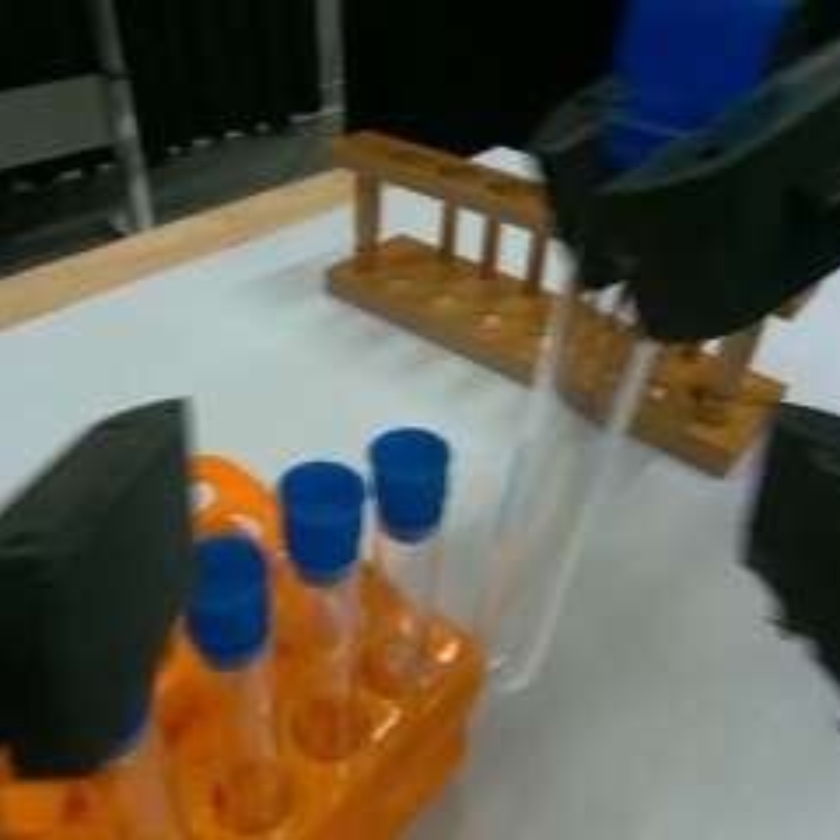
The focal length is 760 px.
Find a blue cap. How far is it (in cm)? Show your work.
Pixel: (323, 488)
Endpoints: (322, 463), (322, 582)
Size in the image = 582 - 463 = 119 px
Actual size ~ 2.2 cm
Depth = focal length * actual size / size in the image = 760 * 2.2 / 119 = 14.1 cm
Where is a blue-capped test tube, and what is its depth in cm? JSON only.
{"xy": [411, 449], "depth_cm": 15.0}
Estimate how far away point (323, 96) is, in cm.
267.0
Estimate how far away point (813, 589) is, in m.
0.08
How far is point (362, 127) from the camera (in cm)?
152.4
